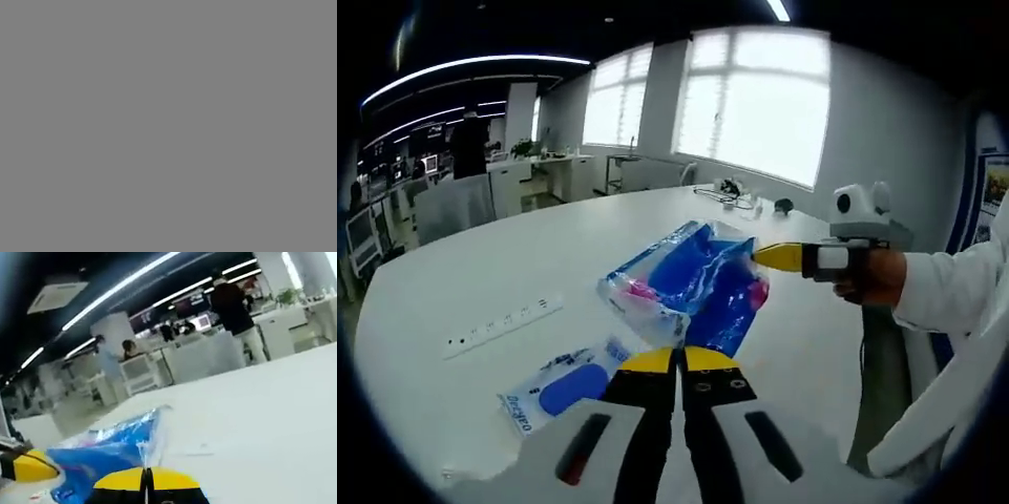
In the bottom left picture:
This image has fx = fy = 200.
depth of the spot at pixel (161, 330)
I need it in meters. Round it.
approximately 3.7 m
What is the distance between the camera and the spot at pixel (106, 362), in meters? Round it.
approximately 3.6 m
What's the distance from my viewpoint to the spot at pixel (136, 388), in meters? Round it.
approximately 3.2 m
When you look at this photo, can you tell me which of the two, the spot at pixel (194, 321) or the spot at pixel (119, 316), is positioned farther away from the camera that took it?
the spot at pixel (119, 316)
Tell me the distance from the viewpoint to the spot at pixel (249, 462). I need it in meters. Round it.
approximately 0.4 m
How far are the spot at pixel (119, 316) and the spot at pixel (106, 362) from each other, in meters? Round it.
approximately 2.3 m
what's the real distance the spot at pixel (161, 330) to the spot at pixel (249, 462)
I need it in meters. Round it.
approximately 3.5 m
What's the range from the camera to the spot at pixel (225, 278), in meters? Round it.
approximately 2.6 m
